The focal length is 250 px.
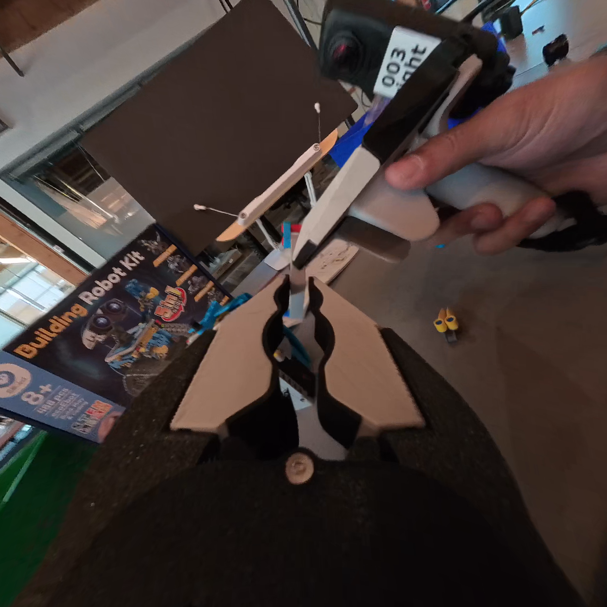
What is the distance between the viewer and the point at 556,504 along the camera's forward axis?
0.371 feet

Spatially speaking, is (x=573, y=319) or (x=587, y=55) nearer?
(x=573, y=319)

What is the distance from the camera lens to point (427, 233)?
13.3cm

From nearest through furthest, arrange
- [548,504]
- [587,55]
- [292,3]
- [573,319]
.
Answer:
[548,504], [573,319], [587,55], [292,3]

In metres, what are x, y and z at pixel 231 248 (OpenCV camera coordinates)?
(-1.193, -0.910, 4.225)

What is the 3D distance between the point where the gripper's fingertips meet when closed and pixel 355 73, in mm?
158

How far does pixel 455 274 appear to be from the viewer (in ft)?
0.789

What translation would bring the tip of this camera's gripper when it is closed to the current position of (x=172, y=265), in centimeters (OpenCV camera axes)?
(-22.7, -5.1, 28.7)

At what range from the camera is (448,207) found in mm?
165

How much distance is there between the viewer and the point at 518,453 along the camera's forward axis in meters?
0.132

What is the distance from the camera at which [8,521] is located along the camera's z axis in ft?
0.869

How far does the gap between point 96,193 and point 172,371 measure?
4.277 m

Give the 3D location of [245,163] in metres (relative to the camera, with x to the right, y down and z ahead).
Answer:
(-0.109, -0.263, 0.477)

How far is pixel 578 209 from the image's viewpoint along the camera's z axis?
0.145 metres

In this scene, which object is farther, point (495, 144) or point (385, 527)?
point (495, 144)

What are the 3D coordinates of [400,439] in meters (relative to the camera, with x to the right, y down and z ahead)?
(0.023, 0.032, 0.061)

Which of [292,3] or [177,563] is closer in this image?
[177,563]

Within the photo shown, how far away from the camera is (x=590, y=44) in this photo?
1.247ft

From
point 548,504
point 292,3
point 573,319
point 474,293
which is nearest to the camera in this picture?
point 548,504

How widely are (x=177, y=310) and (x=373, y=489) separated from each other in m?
0.471

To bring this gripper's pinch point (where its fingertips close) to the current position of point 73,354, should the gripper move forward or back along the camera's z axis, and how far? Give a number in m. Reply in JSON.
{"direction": "forward", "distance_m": 0.218}

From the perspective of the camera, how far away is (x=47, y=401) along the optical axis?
35.8cm

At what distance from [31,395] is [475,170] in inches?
21.68

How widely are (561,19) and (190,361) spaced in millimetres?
943

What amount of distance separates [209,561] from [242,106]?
1.979 ft

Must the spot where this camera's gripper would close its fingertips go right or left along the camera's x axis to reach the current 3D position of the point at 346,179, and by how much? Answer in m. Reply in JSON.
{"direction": "right", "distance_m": 0.021}

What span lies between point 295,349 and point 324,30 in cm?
24.3
